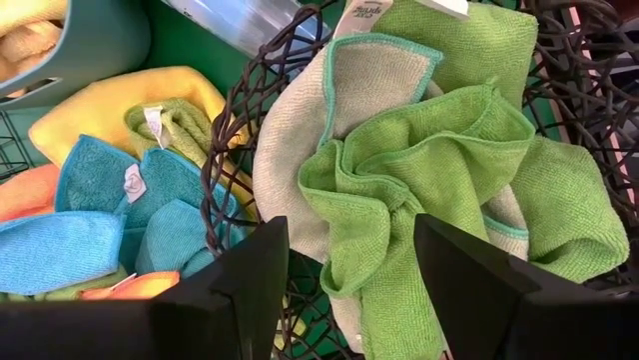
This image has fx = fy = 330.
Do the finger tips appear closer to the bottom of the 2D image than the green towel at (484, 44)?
yes
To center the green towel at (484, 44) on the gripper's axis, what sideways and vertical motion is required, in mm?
89 millimetres right / 63 millimetres up
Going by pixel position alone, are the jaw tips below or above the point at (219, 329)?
above
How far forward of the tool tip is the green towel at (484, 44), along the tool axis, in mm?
approximately 114 millimetres
